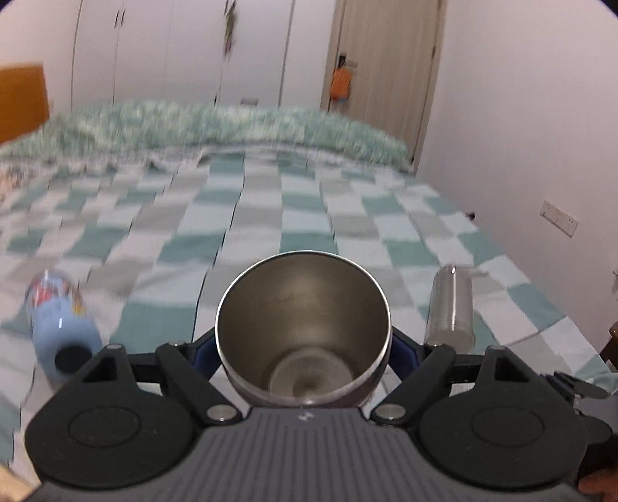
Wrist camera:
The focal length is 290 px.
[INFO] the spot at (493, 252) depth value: 0.55 m
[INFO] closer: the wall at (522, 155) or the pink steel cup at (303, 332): The pink steel cup
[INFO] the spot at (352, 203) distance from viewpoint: 0.70 m
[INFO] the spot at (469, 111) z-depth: 1.67 m
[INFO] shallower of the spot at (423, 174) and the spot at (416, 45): The spot at (416, 45)
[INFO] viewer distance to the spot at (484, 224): 1.66 m
